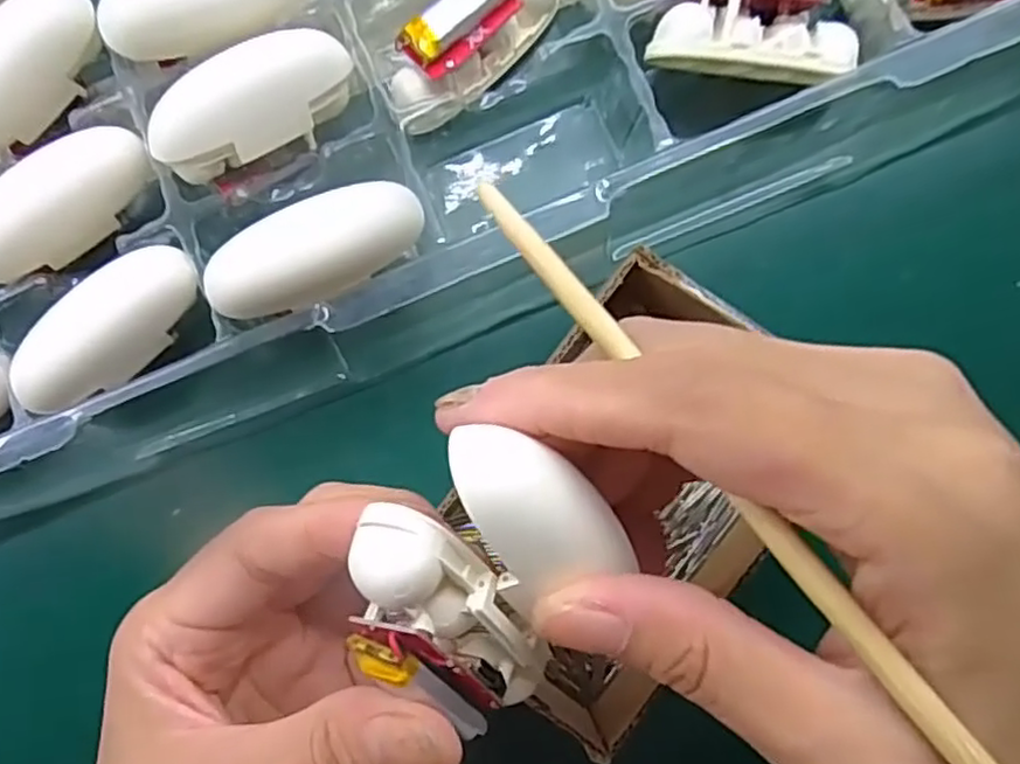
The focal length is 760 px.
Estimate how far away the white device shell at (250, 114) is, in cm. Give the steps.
Edge pixels: (147, 140), (354, 66)
Real size ≈ 6.6 cm
Size in the image = √((354 - 147)² + (140 - 66)²) = 220 px
Distance from the camera = focal length × real size / size in the image = 760 × 6.6 / 220 = 22.8 cm
